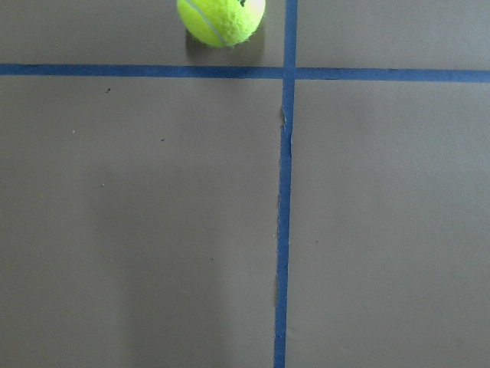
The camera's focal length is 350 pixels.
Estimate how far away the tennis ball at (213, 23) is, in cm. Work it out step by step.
Actual size ≈ 5.7 cm
Edge pixels: (184, 23), (259, 23)
Size in pixels = 259 - 184 = 75 px
Depth = focal length · actual size / size in pixels = 350 · 5.7 / 75 = 26.6 cm
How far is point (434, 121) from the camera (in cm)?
30.6
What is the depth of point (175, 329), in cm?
32.5
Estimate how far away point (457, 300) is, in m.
0.31
